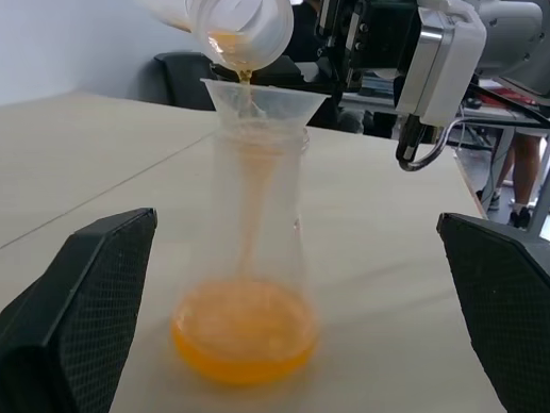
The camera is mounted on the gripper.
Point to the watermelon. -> I can't tell, because I don't see any watermelon.
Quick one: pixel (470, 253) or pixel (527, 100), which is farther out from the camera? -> pixel (527, 100)
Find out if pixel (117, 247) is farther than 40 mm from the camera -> yes
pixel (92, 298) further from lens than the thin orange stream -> no
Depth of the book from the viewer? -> I can't find the book in this picture.
